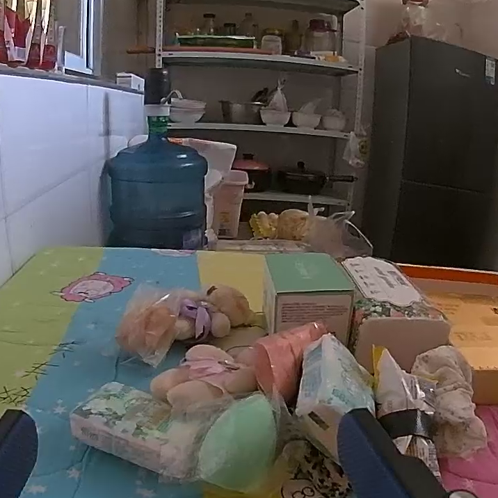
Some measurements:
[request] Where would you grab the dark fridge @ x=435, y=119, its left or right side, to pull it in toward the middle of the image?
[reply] left
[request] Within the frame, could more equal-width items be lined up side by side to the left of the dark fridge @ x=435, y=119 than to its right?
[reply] yes
